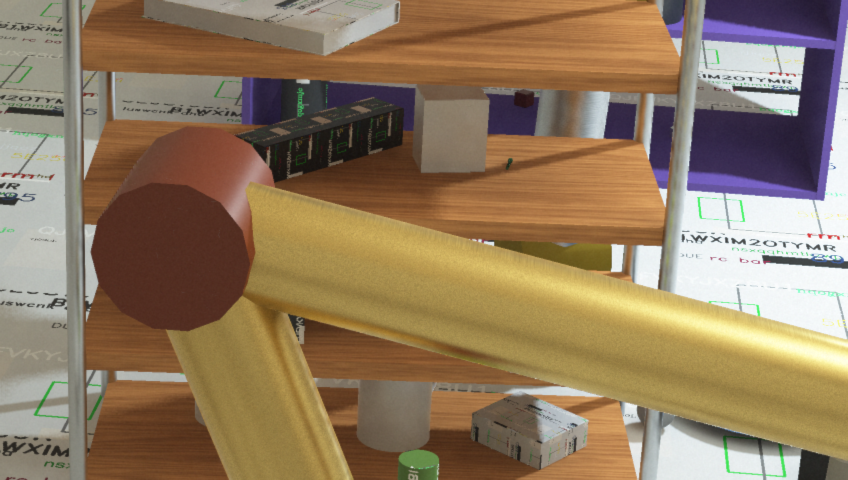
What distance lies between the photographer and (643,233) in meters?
1.844

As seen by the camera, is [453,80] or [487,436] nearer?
[453,80]

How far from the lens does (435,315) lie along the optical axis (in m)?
1.297

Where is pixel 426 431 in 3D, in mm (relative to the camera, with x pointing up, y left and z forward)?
(-185, -2, 2042)

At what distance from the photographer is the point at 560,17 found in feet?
6.361

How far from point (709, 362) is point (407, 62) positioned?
1.868 feet

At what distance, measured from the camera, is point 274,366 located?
1329 mm

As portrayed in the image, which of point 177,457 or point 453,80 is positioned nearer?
point 453,80

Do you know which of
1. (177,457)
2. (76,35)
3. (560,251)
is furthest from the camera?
(560,251)

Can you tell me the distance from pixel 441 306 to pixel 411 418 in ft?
2.413

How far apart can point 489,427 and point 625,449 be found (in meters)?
0.136

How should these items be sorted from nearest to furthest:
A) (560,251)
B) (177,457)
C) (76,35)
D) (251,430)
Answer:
1. (251,430)
2. (76,35)
3. (177,457)
4. (560,251)

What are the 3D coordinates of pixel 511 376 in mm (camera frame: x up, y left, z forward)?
(-122, -78, 1894)

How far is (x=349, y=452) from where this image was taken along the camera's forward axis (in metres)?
2.023

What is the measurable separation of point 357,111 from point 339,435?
0.320 metres

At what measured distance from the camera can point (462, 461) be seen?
201.7 centimetres

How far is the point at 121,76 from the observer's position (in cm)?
312.1

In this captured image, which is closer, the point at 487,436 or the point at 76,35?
the point at 76,35

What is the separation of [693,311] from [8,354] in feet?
3.601

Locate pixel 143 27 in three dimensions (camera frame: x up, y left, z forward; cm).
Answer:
(18.6, 24.5, 184.4)

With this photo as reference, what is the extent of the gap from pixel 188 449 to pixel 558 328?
792 millimetres

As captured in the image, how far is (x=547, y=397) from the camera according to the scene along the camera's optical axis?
7.070ft

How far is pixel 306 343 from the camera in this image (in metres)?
1.917
